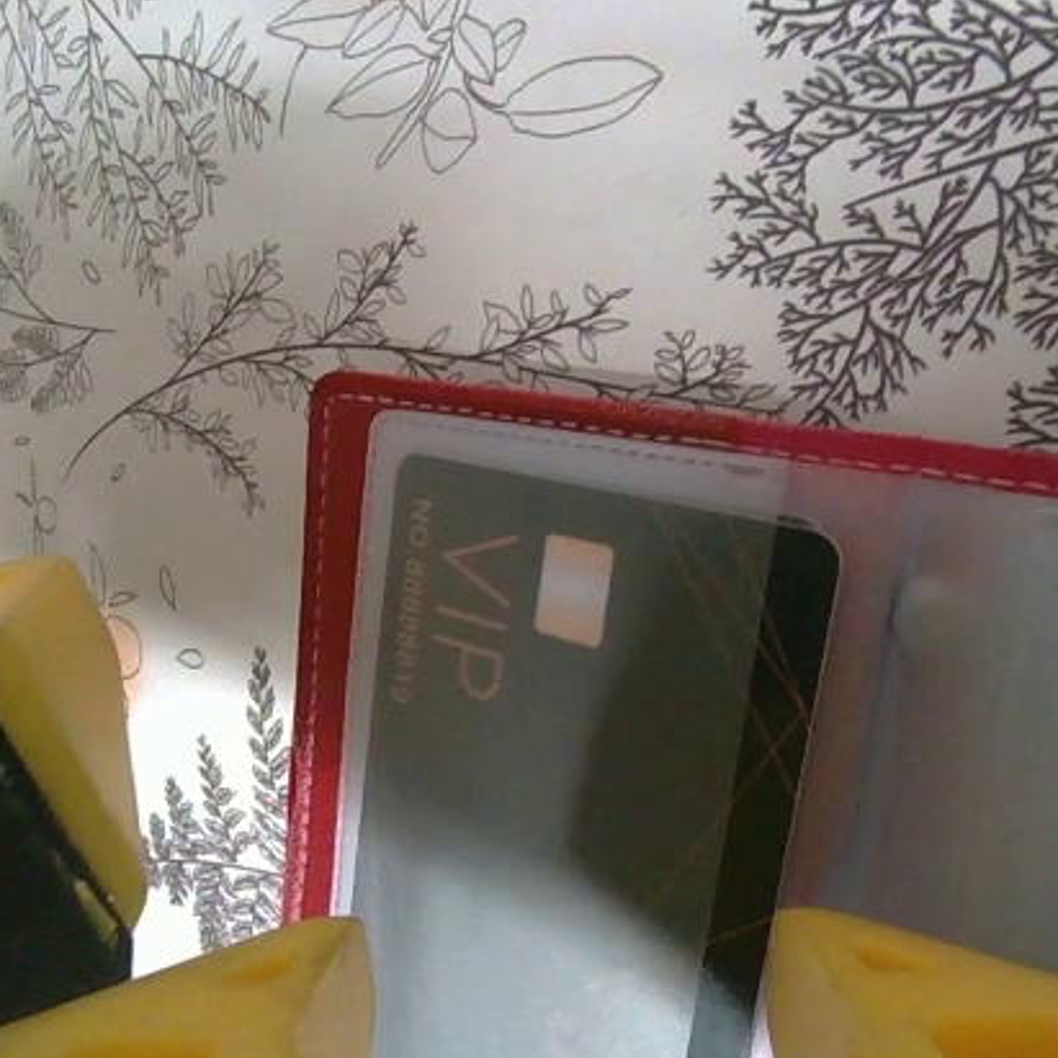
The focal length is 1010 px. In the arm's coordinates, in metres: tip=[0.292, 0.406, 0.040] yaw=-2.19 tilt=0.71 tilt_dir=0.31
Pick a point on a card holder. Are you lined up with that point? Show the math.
Card holder: at (325, 629)
Where the gripper would land if it went straight down: (672, 894)
Offset right in the picture ≈ -0.051 m
Offset up in the picture ≈ 0.027 m
Picture right, in the arm's axes = (cos(yaw), sin(yaw)) = (cos(-2.19), sin(-2.19)) = (-0.580, -0.814)
Picture up, in the arm's axes = (-sin(yaw), cos(yaw)) = (0.814, -0.580)
Move = offset right × picture right + offset up × picture up = -0.051 × (-0.580, -0.814) + 0.027 × (0.814, -0.580) = (0.052, 0.026) m
Goal = tip + move = (0.292, 0.406) + (0.052, 0.026) = (0.344, 0.432) m
Length of the move = √(0.052² + 0.026²) = 0.058 m
Lined up (within 0.02 m)? 0.058 ≥ 0.02, so no
